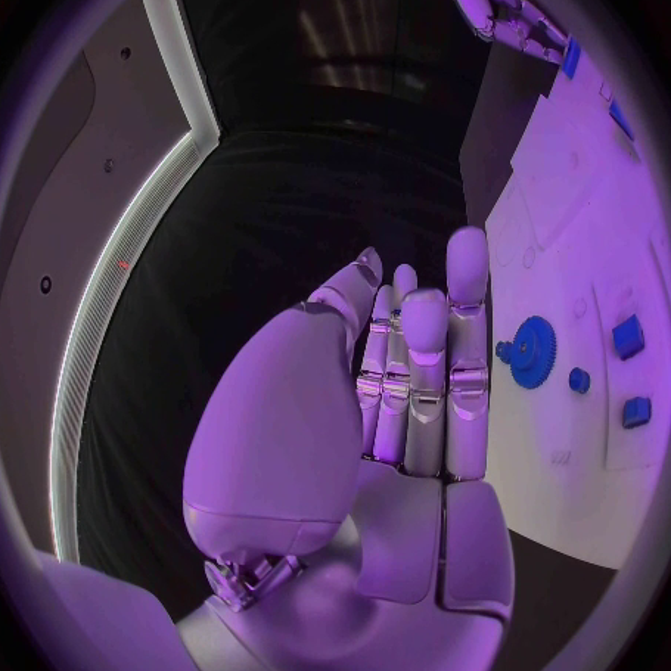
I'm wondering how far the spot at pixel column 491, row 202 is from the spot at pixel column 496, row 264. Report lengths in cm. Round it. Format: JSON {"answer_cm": 12}
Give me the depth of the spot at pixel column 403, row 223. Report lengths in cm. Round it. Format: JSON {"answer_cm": 76}
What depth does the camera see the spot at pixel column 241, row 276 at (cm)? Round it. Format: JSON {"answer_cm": 73}
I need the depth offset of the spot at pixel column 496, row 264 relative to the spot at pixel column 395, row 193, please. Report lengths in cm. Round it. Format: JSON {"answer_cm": -54}
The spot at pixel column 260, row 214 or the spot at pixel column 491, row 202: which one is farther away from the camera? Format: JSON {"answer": "spot at pixel column 260, row 214"}
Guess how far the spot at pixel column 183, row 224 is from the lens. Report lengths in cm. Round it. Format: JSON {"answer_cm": 85}
